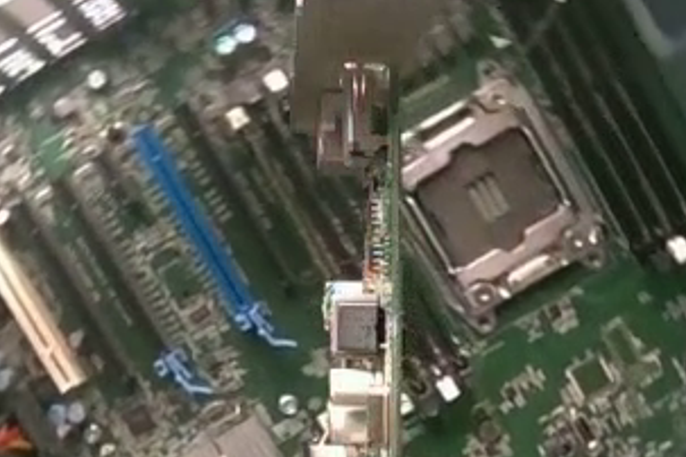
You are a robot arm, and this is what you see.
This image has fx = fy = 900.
Operator: From this photo, how wide is the CPU socket?
Robot: 74 millimeters
Operator: For this image, determine the depth of the motherboard.
Robot: 392 millimeters
